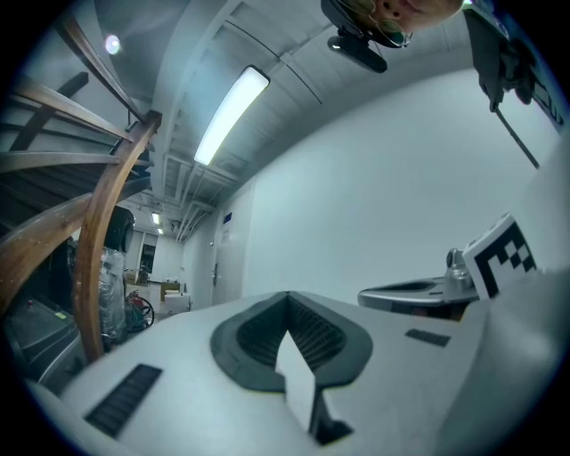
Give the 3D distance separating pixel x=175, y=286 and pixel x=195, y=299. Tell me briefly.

Taking depth into account, pixel x=175, y=286 and pixel x=195, y=299 are 3.8 ft apart.

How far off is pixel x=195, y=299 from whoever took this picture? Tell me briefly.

The depth of pixel x=195, y=299 is 6.7 ft.

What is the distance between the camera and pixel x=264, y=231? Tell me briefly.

The depth of pixel x=264, y=231 is 3.3 ft.

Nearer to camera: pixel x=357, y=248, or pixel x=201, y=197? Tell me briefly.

Comparing pixel x=357, y=248 with pixel x=201, y=197, the nearer to the camera is pixel x=357, y=248.

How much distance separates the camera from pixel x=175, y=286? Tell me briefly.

Measured from the camera, pixel x=175, y=286 is 8.4 ft away.

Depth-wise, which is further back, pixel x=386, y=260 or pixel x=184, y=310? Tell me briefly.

Comparing how far pixel x=386, y=260 and pixel x=184, y=310 are from the camera, the farther is pixel x=184, y=310.

